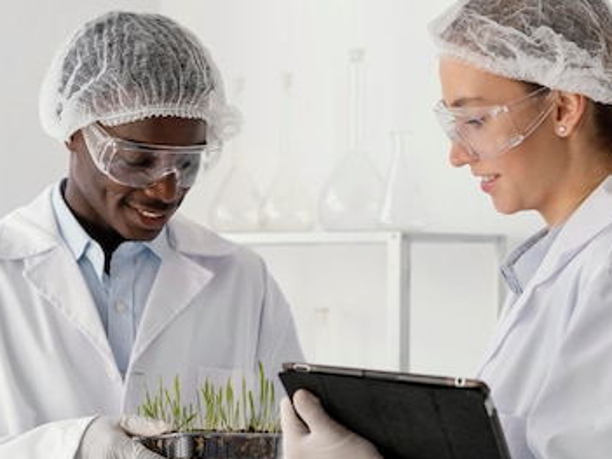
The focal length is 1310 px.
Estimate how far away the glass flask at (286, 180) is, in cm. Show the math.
Endpoints: (288, 72), (287, 233)
Real size ~ 31.2 cm
Size in the image = sqrt((288 - 287)**2 + (233 - 72)**2) = 161 px
Depth = focal length * real size / size in the image = 1310 * 31.2 / 161 = 253.9 cm
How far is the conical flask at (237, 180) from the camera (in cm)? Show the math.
Endpoints: (235, 77), (234, 232)
Real size ~ 30.6 cm
Size in the image = sqrt((235 - 234)**2 + (232 - 77)**2) = 155 px
Depth = focal length * real size / size in the image = 1310 * 30.6 / 155 = 258.6 cm
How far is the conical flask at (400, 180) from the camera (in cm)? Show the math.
Endpoints: (407, 131), (392, 230)
Real size ~ 18.2 cm
Size in the image = sqrt((407 - 392)**2 + (230 - 131)**2) = 100 px
Depth = focal length * real size / size in the image = 1310 * 18.2 / 100 = 238.4 cm
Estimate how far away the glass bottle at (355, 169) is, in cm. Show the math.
Endpoints: (363, 48), (329, 231)
Real size ~ 34.5 cm
Size in the image = sqrt((363 - 329)**2 + (231 - 48)**2) = 186 px
Depth = focal length * real size / size in the image = 1310 * 34.5 / 186 = 243.0 cm
